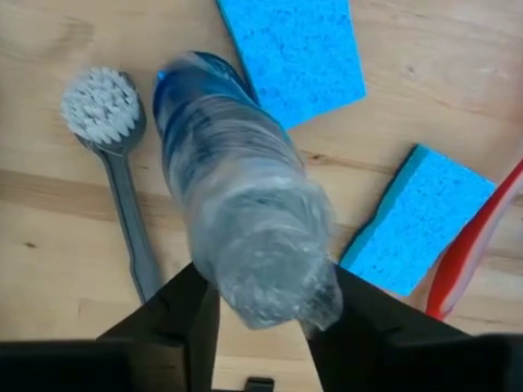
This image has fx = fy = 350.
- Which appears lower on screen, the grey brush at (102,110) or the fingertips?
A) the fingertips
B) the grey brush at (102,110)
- A
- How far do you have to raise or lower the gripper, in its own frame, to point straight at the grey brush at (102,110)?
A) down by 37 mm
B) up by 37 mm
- B
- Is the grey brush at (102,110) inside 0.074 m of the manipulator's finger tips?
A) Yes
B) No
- B
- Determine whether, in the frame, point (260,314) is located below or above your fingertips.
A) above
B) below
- B
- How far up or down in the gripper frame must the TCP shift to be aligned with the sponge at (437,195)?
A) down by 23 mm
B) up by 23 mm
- A
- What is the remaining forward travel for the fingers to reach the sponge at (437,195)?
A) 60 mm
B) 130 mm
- B
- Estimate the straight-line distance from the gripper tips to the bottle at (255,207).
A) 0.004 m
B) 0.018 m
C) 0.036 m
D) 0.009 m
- C
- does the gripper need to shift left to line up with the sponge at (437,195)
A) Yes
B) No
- B
